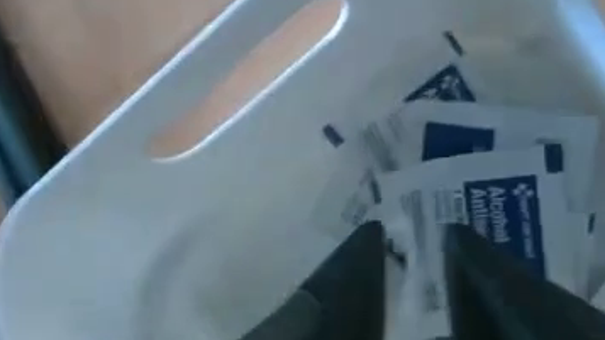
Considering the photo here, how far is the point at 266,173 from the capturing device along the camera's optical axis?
6.56 inches

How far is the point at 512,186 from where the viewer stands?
13.5cm

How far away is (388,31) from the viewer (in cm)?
13.6

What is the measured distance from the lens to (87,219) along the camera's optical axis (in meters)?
0.139

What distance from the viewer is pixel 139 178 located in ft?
0.461

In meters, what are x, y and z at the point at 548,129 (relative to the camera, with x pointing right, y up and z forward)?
(0.062, 0.010, 0.132)

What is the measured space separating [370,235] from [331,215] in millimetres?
71

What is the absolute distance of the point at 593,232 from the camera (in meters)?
0.135

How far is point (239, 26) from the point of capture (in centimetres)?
11.1

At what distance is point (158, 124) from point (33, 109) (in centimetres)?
12.9

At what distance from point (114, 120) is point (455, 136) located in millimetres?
83

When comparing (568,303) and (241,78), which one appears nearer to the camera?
(568,303)

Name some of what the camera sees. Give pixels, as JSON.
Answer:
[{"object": "white tray", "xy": [249, 66]}, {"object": "top packet", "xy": [485, 212]}]

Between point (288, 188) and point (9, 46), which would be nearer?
point (288, 188)

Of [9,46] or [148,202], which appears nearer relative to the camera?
[148,202]

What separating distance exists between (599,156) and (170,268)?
0.409 ft

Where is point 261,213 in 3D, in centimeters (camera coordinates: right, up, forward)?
(-1.2, -1.4, 17.3)

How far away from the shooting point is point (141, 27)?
21.8 centimetres
